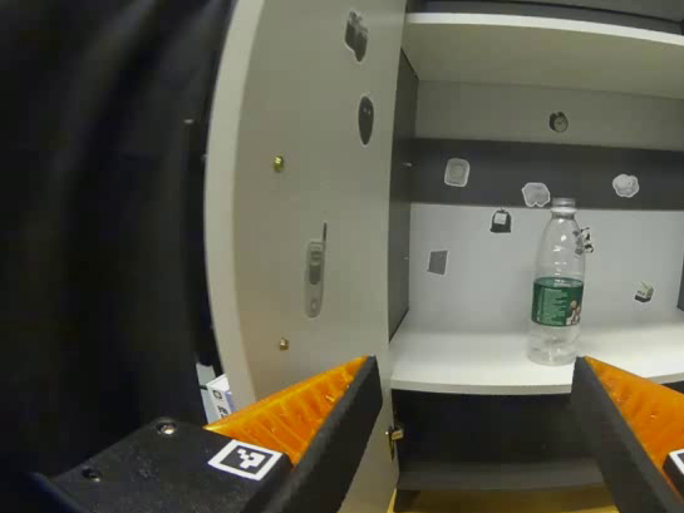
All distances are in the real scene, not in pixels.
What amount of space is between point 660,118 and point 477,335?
0.515m

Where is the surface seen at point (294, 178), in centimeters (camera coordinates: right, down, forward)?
(-2.4, -4.0, 18.7)

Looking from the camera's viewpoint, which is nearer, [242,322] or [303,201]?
[242,322]

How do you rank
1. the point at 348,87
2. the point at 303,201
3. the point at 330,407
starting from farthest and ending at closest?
the point at 348,87
the point at 303,201
the point at 330,407

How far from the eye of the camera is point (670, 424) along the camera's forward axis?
7.6 cm

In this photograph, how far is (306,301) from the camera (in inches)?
8.38

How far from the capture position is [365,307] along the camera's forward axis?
1.051 ft

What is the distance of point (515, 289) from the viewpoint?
606 mm

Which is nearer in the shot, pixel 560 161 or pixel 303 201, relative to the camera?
pixel 303 201

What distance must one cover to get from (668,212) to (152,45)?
940 mm

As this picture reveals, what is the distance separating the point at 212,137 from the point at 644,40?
1.469 ft

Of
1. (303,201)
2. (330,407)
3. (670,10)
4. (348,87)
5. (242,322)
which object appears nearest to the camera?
(330,407)

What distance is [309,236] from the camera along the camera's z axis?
0.691ft

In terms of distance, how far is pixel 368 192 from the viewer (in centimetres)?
30.5

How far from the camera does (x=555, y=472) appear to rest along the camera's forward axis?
42.7 centimetres

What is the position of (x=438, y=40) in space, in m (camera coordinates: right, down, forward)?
(0.099, -0.286, 0.398)

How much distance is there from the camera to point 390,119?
351 mm

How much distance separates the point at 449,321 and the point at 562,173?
327 millimetres

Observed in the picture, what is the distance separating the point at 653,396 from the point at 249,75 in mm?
188

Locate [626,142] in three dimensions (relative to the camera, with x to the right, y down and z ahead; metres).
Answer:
(0.453, -0.202, 0.501)

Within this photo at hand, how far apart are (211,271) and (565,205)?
397 millimetres

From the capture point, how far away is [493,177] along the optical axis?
58.2cm

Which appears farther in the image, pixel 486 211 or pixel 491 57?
pixel 486 211
